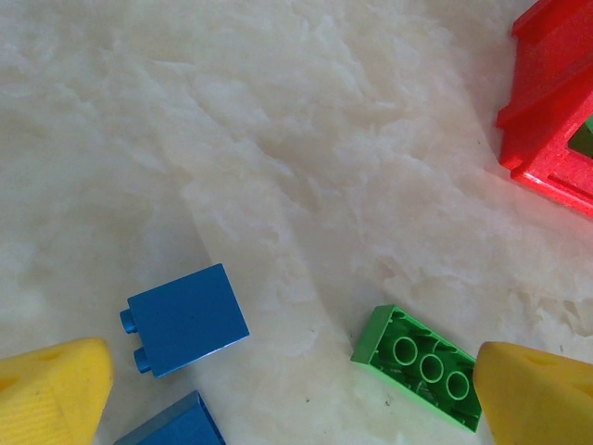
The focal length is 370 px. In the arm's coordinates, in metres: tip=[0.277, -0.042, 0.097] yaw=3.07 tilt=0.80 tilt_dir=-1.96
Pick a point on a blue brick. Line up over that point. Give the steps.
Blue brick: at (186, 319)
Going straight down, the gripper lands at: (237, 348)
Offset right in the picture ≈ -0.026 m
Offset up in the picture ≈ 0.011 m
Picture right, in the arm's axes = (cos(yaw), sin(yaw)) = (cos(3.07), sin(3.07)) = (-0.997, 0.072)
Picture up, in the arm's axes = (-sin(yaw), cos(yaw)) = (-0.072, -0.997)
Move = offset right × picture right + offset up × picture up = -0.026 × (-0.997, 0.072) + 0.011 × (-0.072, -0.997) = (0.025, -0.013) m
New position = tip + move = (0.277, -0.042) + (0.025, -0.013) = (0.302, -0.055) m
Length of the move = √(0.025² + (-0.013)²) = 0.028 m
Lined up before the move (within 0.02 m)? 0.028 ≥ 0.02, so no
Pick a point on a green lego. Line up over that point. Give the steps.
Green lego: at (396, 347)
Going straight down, the gripper lands at: (237, 348)
Offset right in the picture ≈ 0.076 m
Offset up in the picture ≈ 0.000 m
Picture right, in the arm's axes = (cos(yaw), sin(yaw)) = (cos(3.07), sin(3.07)) = (-0.997, 0.072)
Picture up, in the arm's axes = (-sin(yaw), cos(yaw)) = (-0.072, -0.997)
Move = offset right × picture right + offset up × picture up = 0.076 × (-0.997, 0.072) + 0.000 × (-0.072, -0.997) = (-0.076, 0.005) m
New position = tip + move = (0.277, -0.042) + (-0.076, 0.005) = (0.201, -0.037) m
Length of the move = √((-0.076)² + 0.005²) = 0.076 m
Lined up before the move (within 0.02 m)? 0.076 ≥ 0.02, so no
